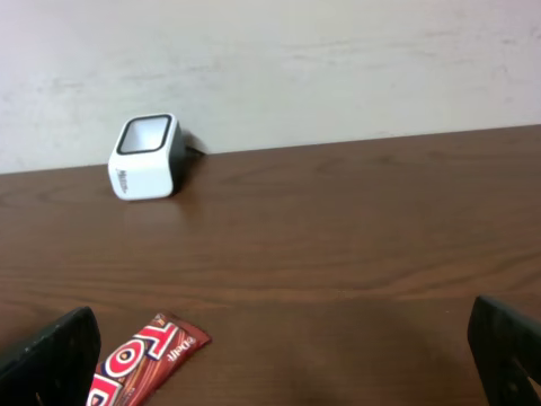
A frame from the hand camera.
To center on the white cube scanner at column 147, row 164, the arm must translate left.
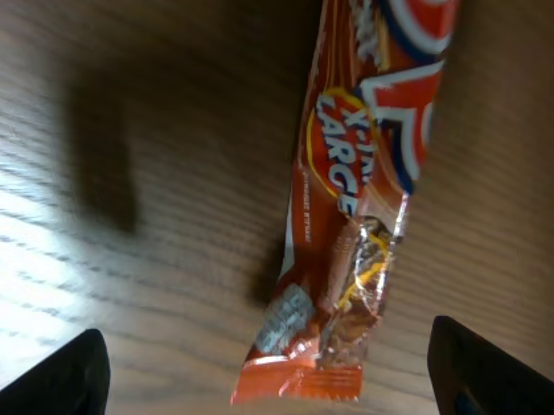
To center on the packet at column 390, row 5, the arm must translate right.
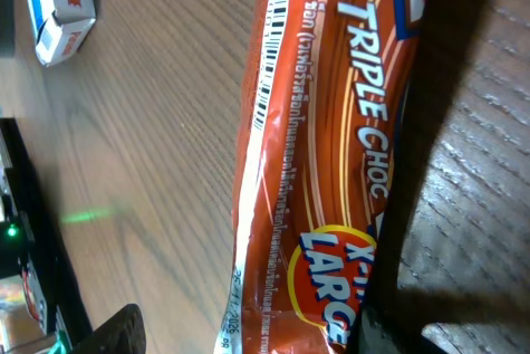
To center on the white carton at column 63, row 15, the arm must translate left.
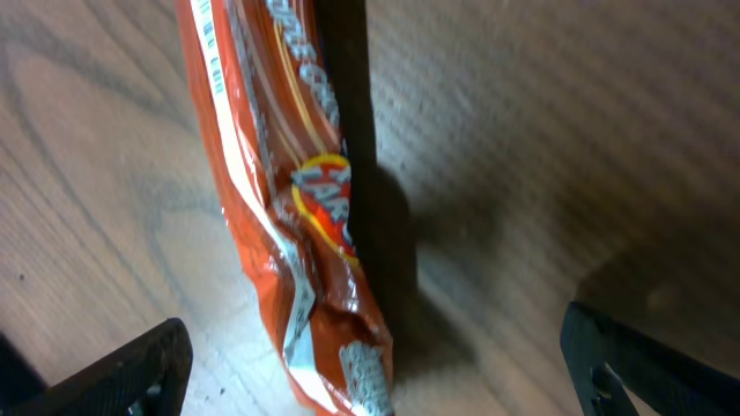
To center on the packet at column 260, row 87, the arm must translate left.
